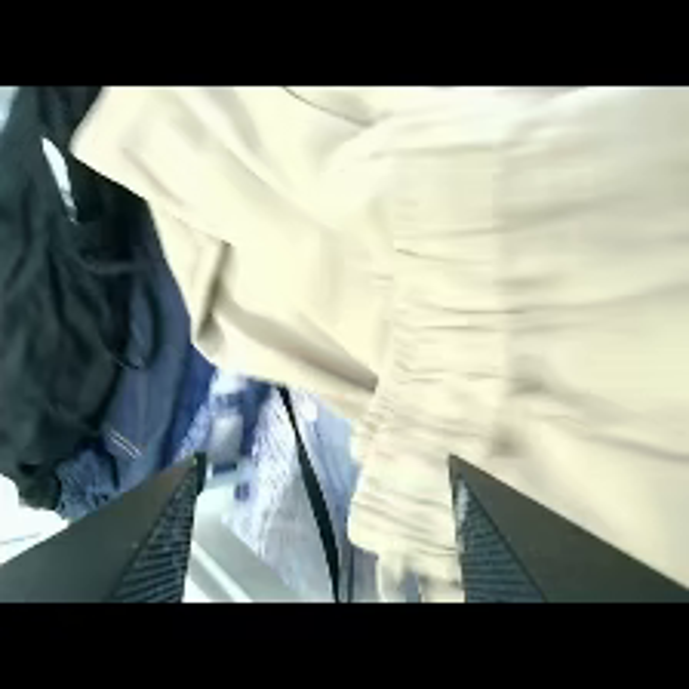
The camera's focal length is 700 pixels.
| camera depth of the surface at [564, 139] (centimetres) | 24.1 |
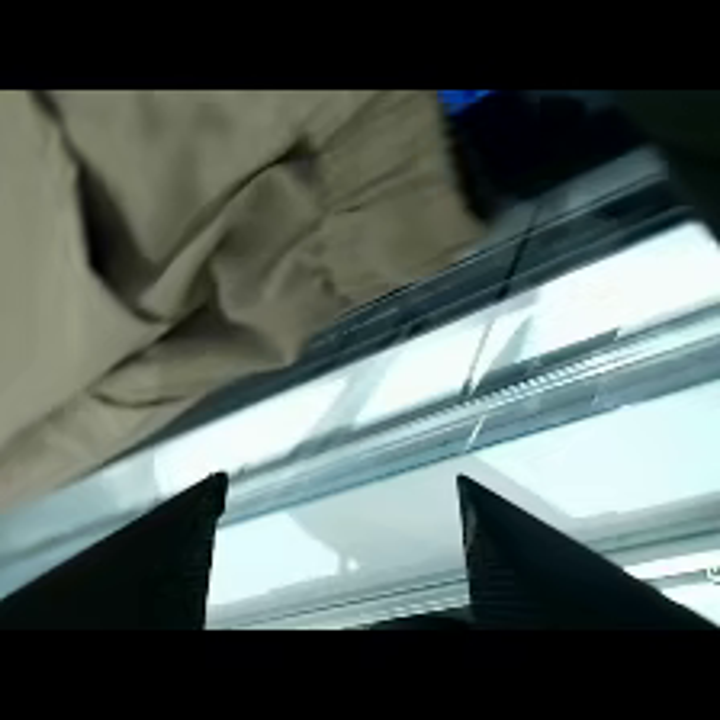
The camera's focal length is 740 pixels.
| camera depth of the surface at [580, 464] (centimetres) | 27.7 |
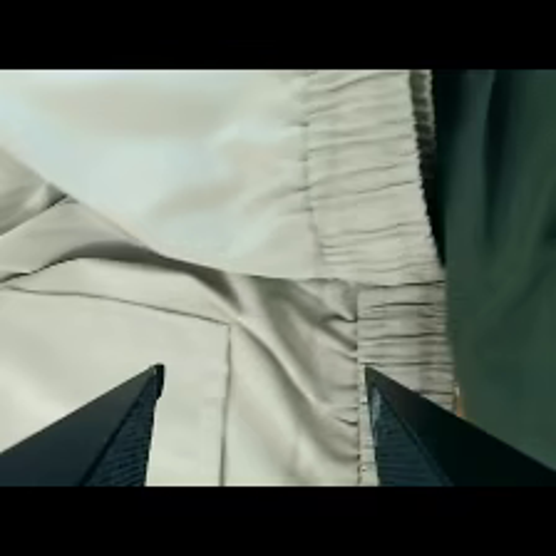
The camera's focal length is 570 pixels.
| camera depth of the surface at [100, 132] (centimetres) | 31.7 |
